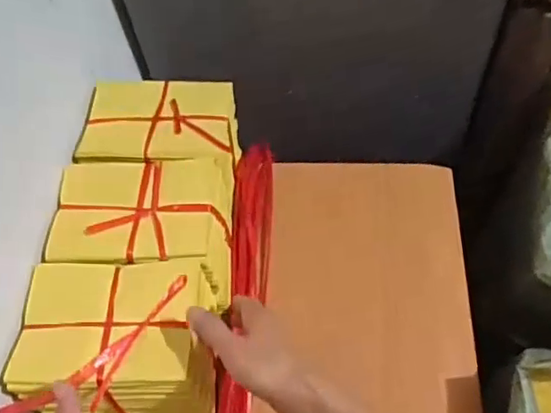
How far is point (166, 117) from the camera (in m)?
0.621
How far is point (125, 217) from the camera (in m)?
0.574
